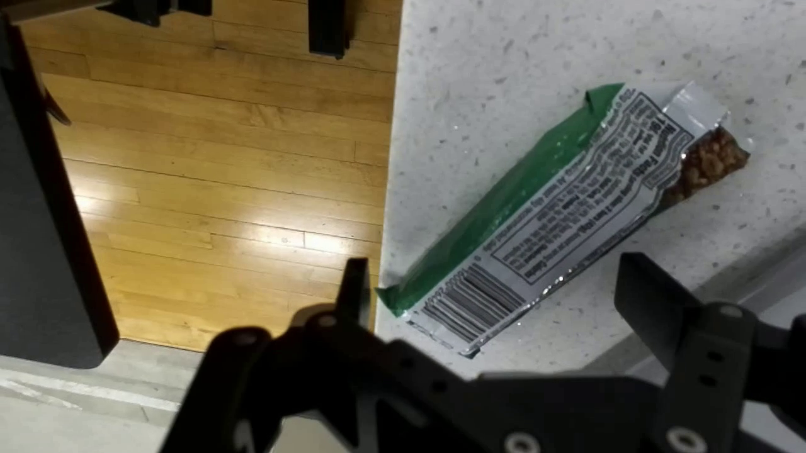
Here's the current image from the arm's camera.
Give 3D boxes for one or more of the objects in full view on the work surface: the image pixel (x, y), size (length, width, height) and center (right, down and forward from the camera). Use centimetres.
green granola bar wrapper: [630, 153]; [12.8, 4.6, 2.5]; [4.7, 0.0, 16.2] cm

